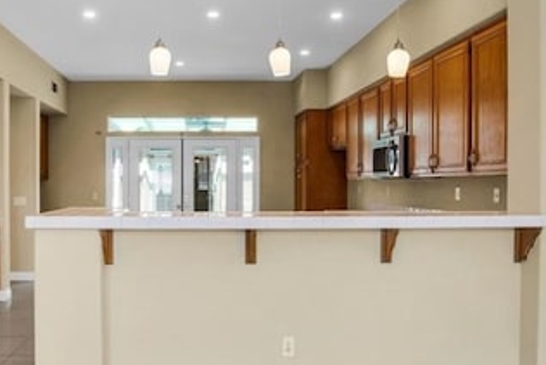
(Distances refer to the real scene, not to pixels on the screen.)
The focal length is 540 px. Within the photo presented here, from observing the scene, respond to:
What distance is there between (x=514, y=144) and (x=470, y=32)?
3.37 feet

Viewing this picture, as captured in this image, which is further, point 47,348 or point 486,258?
point 486,258

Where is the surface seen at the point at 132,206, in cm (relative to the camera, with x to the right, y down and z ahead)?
(-227, 39, 834)

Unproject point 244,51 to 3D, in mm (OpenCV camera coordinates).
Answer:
(-374, -1601, 6565)

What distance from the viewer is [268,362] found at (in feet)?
10.2

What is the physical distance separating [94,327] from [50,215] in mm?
659

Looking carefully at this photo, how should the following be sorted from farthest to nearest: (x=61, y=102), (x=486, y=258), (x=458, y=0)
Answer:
(x=61, y=102) > (x=458, y=0) > (x=486, y=258)

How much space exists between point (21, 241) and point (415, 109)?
4961mm

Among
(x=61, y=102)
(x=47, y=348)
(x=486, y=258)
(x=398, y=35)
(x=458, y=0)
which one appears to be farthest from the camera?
(x=61, y=102)

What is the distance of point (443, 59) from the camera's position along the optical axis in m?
4.42

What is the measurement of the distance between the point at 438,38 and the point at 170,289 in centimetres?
287

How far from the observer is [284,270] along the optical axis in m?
3.12

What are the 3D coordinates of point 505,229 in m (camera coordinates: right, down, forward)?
(1.33, 0.27, 3.32)

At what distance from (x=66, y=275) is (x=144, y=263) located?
44 centimetres

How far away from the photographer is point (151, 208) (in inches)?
321

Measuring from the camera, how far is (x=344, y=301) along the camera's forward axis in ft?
10.4

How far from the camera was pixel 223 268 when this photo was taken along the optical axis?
3064 millimetres

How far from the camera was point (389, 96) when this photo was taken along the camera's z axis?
5453mm

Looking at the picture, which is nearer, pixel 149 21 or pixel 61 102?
pixel 149 21

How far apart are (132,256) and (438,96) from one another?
2.82m

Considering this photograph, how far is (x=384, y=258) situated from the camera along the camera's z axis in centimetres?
318

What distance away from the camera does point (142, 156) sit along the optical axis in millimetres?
8162

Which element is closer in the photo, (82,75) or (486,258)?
(486,258)
